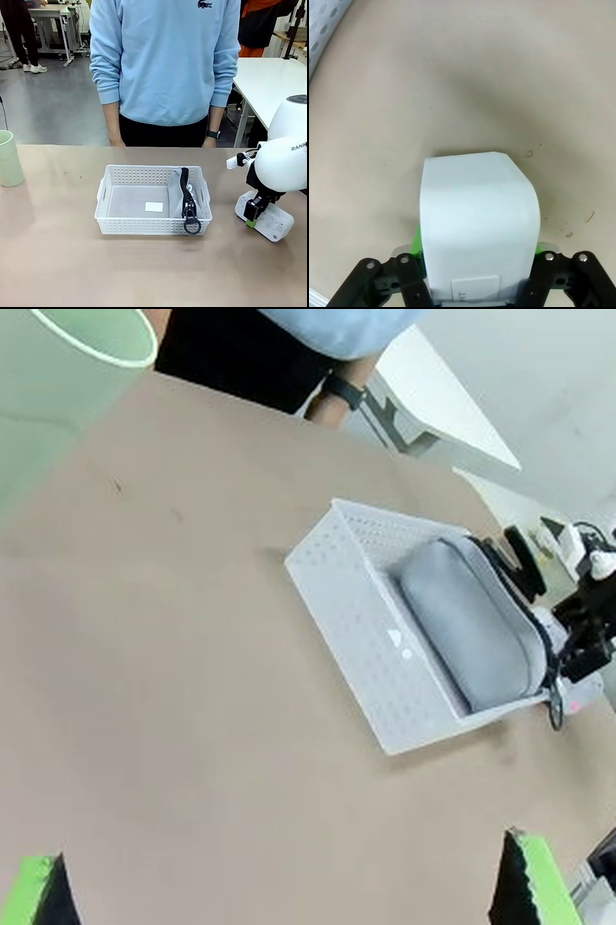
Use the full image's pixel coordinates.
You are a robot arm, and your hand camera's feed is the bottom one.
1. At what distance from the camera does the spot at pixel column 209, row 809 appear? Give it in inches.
17.4
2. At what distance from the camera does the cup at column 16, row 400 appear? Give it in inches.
13.0
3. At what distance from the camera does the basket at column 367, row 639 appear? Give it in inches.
24.4
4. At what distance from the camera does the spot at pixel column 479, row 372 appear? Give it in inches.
124.6
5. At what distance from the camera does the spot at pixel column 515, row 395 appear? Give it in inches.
136.1
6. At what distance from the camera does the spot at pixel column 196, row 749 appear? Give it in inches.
18.3
